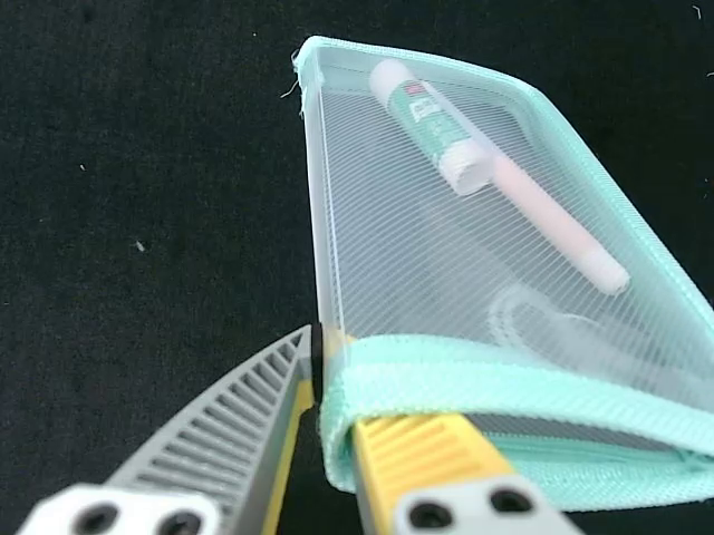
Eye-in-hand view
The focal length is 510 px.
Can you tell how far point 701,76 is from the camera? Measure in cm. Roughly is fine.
Roughly 29 cm

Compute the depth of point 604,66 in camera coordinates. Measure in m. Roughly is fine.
Roughly 0.28 m

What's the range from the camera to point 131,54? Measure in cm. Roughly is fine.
Roughly 25 cm

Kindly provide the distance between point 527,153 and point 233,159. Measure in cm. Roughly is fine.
Roughly 14 cm

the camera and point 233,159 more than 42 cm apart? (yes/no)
No

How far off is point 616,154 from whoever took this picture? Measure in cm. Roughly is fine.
Roughly 28 cm

